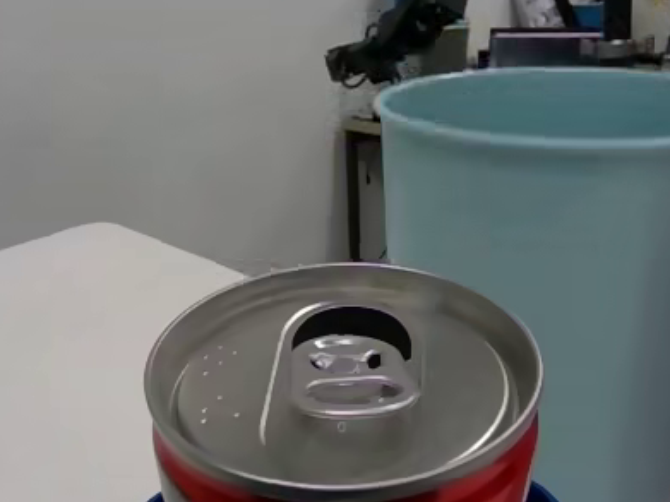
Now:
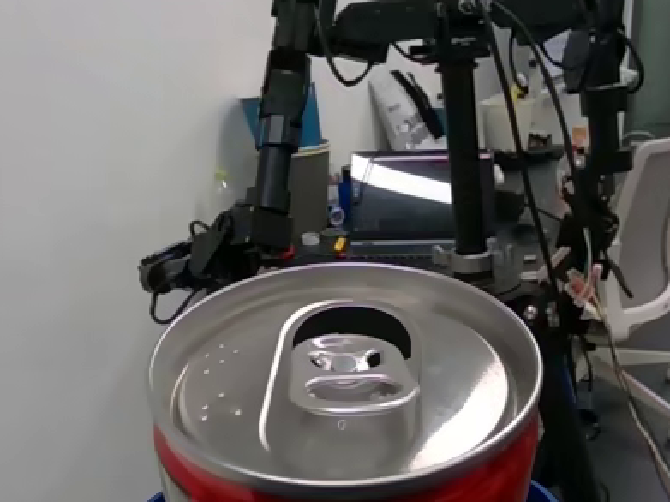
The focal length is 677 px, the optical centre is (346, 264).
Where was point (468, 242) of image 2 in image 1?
[615, 30]
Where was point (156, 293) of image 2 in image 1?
[339, 76]
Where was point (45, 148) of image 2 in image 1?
[221, 0]
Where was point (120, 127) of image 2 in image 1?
out of view
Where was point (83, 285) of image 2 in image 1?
[243, 130]
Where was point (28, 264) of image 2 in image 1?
[201, 103]
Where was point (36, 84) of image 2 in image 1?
out of view
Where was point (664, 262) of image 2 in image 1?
out of view
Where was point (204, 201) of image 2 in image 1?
hidden
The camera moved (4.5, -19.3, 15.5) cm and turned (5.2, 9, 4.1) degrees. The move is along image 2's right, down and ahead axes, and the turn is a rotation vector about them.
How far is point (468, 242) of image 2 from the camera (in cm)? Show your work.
Same point in image 1: (615, 30)
Lens distortion: small
With the camera's turn undone = (615, 30) rotated by (-5.2, -9, -4.1) degrees = (479, 92)
Parallax in y = 92 - 242 = -150 px
Pixels from centre = 92 - 264 = -172 px
Depth = (focal length · move down - pixels from centre · move ahead) / parallax = (677 · (-19.3) - (-172) · 15.5) / (-150) = (-13066.1 - (-2666)) / (-150) = -10400.1 / (-150) = 69.3 cm
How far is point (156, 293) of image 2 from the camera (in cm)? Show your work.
Same point in image 1: (339, 76)
Lens distortion: small
With the camera's turn undone = (339, 76) rotated by (-5.2, -9, -4.1) degrees = (222, 143)
Parallax in y = 143 - 293 = -150 px
Pixels from centre = 143 - 264 = -121 px
Depth = (focal length · move down - pixels from centre · move ahead) / parallax = (677 · (-19.3) - (-121) · 15.5) / (-150) = (-13066.1 - (-1875.5)) / (-150) = -11190.6 / (-150) = 74.6 cm
